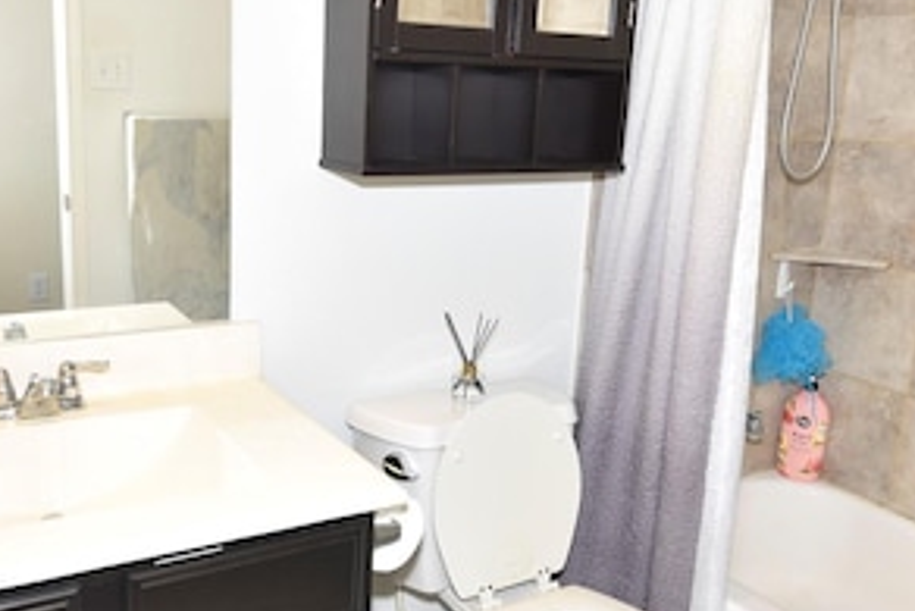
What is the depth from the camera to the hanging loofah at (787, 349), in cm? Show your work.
Opposite edges: (792, 302), (792, 385)
True size parallel to the image plane: about 20.9 cm
Apparent size = 385 - 302 = 83 px
Focal length: about 940 px
Distance from the camera = focal length * true size / apparent size = 940 * 20.9 / 83 = 236.7 cm
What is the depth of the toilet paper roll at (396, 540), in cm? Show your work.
Opposite edges: (406, 497), (400, 571)
True size parallel to the image plane: about 11.9 cm
Apparent size = sqrt((406 - 400)^2 + (571 - 497)^2) = 74 px
Distance from the camera = focal length * true size / apparent size = 940 * 11.9 / 74 = 151.2 cm
